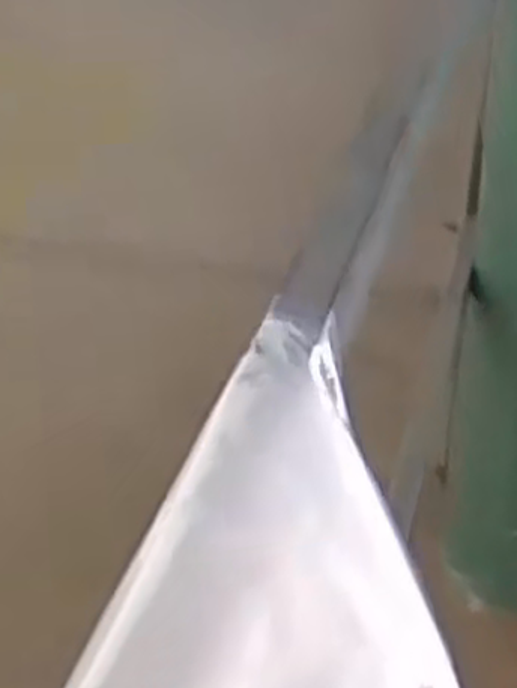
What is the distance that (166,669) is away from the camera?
321 millimetres

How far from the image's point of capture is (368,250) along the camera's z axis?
1.788 feet

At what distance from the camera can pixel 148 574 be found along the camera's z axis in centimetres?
35.7

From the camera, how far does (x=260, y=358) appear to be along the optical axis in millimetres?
450

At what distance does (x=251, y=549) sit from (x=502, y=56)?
110.2 centimetres

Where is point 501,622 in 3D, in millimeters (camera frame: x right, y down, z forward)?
(340, 391, 1624)

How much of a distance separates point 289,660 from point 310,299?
19.1cm

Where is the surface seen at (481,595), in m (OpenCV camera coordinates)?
(0.313, 0.353, 1.626)

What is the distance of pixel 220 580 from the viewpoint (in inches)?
14.07

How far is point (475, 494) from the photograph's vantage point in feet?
5.10

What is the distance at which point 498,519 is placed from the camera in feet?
5.20

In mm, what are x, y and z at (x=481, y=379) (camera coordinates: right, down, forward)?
(282, 45, 1461)

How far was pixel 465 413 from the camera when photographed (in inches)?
58.49

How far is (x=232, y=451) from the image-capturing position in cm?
40.9
